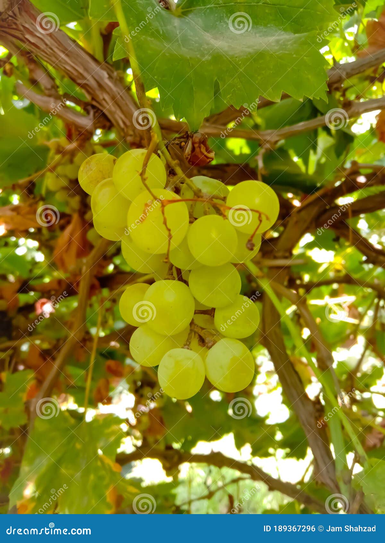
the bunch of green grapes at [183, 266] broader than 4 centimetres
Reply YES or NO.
YES
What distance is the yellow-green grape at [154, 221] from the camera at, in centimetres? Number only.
20.9
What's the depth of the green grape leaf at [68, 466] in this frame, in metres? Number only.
0.323
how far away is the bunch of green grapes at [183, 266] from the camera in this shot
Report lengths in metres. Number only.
0.228
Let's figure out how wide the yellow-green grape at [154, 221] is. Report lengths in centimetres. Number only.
2.3
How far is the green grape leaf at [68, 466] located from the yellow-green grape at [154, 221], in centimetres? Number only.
18.0
